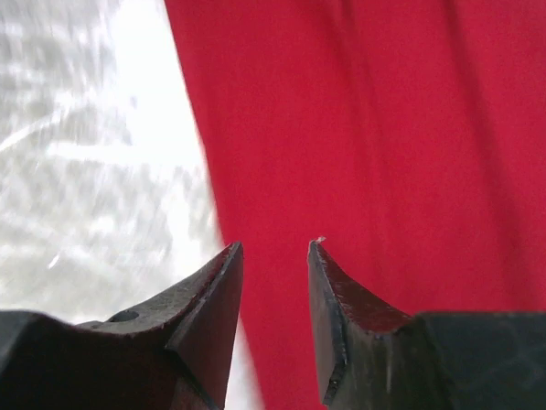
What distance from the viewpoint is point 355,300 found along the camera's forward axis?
0.283ft

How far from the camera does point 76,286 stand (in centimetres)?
27.1

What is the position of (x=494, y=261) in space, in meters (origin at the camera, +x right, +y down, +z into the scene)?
(0.150, 0.038, 0.236)

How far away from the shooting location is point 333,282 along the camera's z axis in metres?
0.099

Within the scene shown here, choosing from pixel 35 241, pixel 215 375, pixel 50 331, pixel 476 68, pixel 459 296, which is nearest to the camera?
pixel 50 331

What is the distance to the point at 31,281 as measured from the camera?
0.274 metres

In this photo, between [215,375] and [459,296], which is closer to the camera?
[215,375]

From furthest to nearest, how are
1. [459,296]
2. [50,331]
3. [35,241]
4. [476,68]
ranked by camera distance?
[35,241] → [459,296] → [476,68] → [50,331]

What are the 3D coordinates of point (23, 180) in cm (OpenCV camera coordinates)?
(-18.2, -1.8, 26.6)

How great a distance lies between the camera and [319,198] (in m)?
0.244

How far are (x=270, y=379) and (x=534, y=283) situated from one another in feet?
0.640

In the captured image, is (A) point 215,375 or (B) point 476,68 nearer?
(A) point 215,375

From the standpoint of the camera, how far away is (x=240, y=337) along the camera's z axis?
26.1cm

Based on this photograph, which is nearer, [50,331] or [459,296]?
[50,331]

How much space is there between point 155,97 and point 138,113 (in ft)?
0.054

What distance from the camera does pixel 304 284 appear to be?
0.823 ft

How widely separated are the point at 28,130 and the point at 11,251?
0.091m

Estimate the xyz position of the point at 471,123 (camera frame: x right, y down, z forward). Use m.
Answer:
(0.129, -0.053, 0.227)

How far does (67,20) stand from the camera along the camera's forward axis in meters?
0.251

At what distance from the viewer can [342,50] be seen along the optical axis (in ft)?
0.760

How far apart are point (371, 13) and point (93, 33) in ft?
0.616

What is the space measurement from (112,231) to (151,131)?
78 millimetres

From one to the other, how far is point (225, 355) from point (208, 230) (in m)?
0.148
